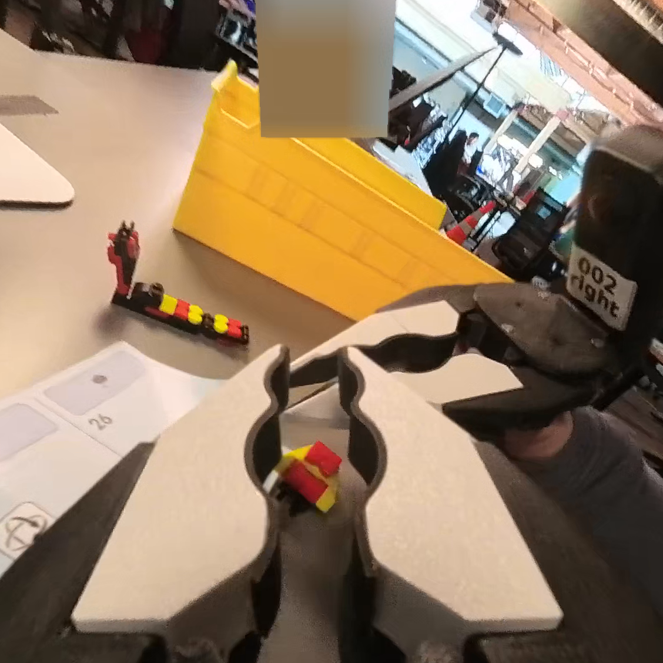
From the lens, the point at (345,447) is about 27.1 cm away.
Comparing the point at (251,561) with the point at (583,224), the nearer to the camera is the point at (251,561).
The depth of the point at (182,287) is 31.7 cm.
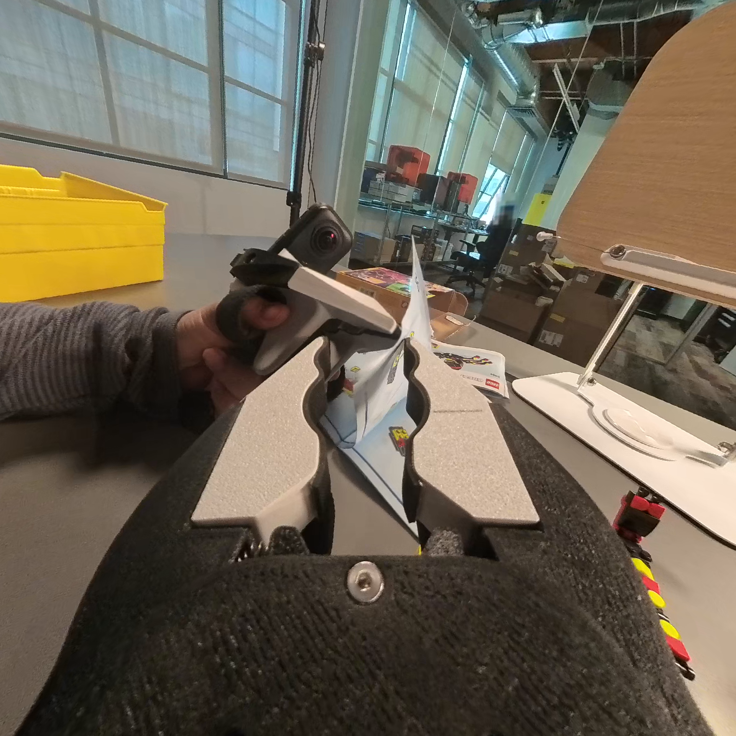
From the lens, the point at (605,422) is about 33.1 cm away.
Comparing the point at (560,582) with the point at (492,359), the nearer to the camera is the point at (560,582).
The depth of the point at (146,447) is 19.9 cm.
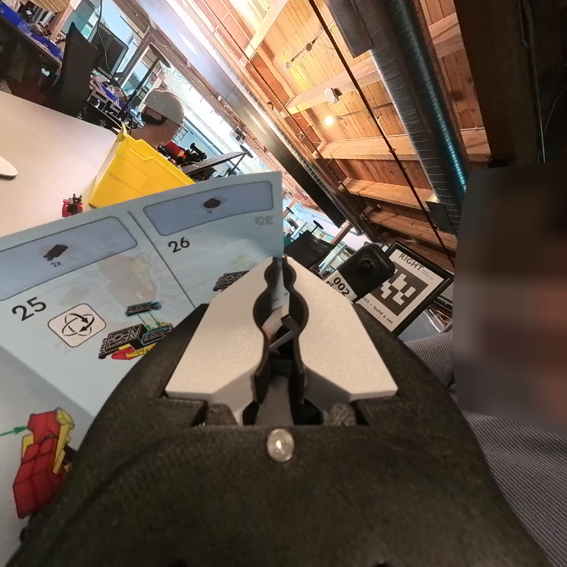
From the lens, the point at (60,436) is about 10.5 cm away.
Comparing the point at (464,30) with the point at (252,30), the nearer to the camera is the point at (464,30).
The depth of the point at (167,57) is 496.3 cm.
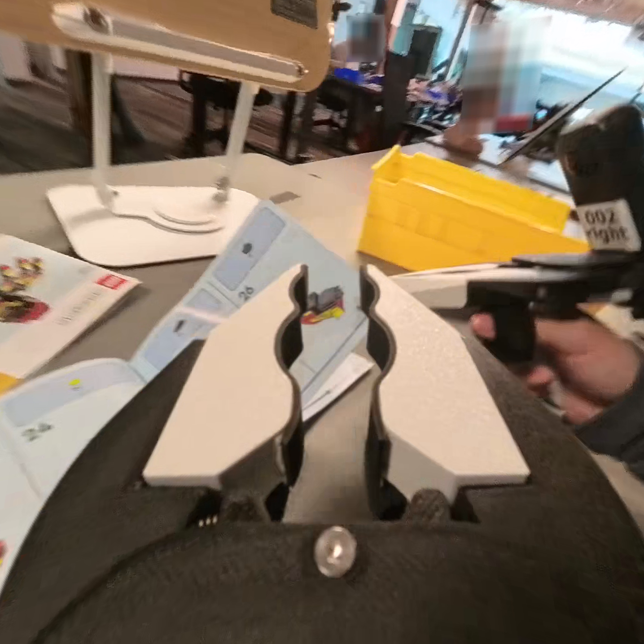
From the lens, the point at (581,404) is about 21.6 cm away.
Comparing the point at (266,449) with the point at (307,236), the nearer to the camera is the point at (266,449).
The depth of the point at (593,299) is 18.4 cm.
